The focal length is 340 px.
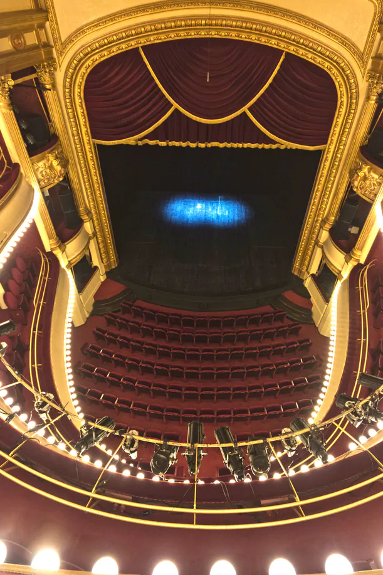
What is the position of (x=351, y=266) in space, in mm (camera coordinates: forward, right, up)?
(5477, 2574, 329)

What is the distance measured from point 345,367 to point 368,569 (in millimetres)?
3471

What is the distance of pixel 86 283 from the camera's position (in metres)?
6.58

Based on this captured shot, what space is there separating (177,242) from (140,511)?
5637mm

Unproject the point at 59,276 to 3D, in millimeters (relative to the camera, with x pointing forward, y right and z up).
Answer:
(6039, -2284, 192)

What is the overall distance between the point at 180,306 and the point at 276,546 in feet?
15.5

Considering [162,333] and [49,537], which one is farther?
[162,333]

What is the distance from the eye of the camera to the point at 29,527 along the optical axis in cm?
254

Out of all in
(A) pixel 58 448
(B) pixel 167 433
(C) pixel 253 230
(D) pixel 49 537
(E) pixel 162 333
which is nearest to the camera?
(D) pixel 49 537

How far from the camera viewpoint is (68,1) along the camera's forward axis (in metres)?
4.25

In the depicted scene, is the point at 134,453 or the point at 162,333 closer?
the point at 134,453

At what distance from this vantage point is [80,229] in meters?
6.04

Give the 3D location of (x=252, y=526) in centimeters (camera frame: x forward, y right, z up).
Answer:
(245, 44, -173)

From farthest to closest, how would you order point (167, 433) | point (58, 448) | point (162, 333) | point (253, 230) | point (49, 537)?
point (253, 230) → point (162, 333) → point (167, 433) → point (58, 448) → point (49, 537)

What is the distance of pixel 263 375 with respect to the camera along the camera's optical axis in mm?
6150

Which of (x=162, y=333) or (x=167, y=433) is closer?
(x=167, y=433)

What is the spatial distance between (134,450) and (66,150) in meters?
4.43

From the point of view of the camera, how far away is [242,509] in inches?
102

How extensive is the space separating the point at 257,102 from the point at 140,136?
1849mm

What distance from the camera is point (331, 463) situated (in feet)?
9.90

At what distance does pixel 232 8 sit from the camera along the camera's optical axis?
14.5ft

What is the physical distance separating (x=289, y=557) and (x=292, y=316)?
4718 mm

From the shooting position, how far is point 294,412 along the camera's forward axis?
5613 millimetres
